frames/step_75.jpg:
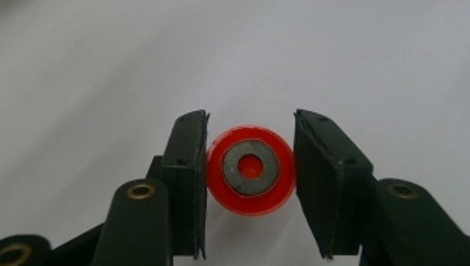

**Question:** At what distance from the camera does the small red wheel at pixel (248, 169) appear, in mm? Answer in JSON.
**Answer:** {"value_mm": 90}

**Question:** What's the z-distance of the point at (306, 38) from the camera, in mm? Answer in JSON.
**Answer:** {"value_mm": 174}

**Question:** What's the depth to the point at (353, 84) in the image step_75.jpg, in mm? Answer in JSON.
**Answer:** {"value_mm": 164}

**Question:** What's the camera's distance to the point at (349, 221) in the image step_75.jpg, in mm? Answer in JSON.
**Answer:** {"value_mm": 72}

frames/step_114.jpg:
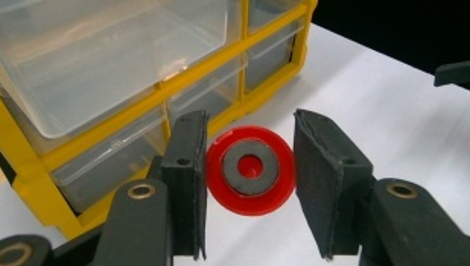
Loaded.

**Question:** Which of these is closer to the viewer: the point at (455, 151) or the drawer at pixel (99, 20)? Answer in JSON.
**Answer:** {"value": "drawer at pixel (99, 20)"}

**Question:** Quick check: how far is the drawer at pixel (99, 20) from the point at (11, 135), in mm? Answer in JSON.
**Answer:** {"value_mm": 135}

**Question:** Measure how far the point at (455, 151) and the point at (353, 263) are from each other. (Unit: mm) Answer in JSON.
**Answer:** {"value_mm": 219}

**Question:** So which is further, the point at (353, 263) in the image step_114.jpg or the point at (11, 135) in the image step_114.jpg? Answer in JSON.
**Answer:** {"value": "point at (353, 263) in the image step_114.jpg"}

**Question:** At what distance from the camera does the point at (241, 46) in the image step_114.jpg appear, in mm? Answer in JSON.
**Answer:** {"value_mm": 370}

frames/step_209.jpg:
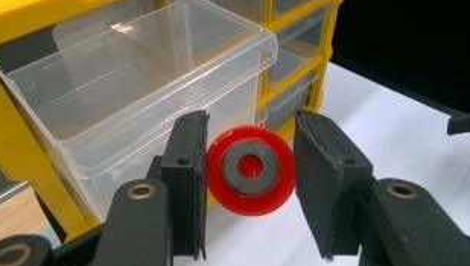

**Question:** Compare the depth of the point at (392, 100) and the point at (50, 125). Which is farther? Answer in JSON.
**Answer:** {"value": "point at (392, 100)"}

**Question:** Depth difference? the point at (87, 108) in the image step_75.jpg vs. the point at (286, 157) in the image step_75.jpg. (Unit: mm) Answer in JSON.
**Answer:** {"value_mm": 53}

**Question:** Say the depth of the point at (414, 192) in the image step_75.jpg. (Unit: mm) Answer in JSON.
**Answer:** {"value_mm": 69}

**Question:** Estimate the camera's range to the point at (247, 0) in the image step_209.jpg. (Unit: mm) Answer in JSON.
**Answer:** {"value_mm": 299}

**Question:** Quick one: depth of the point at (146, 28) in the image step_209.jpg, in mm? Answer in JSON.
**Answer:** {"value_mm": 198}

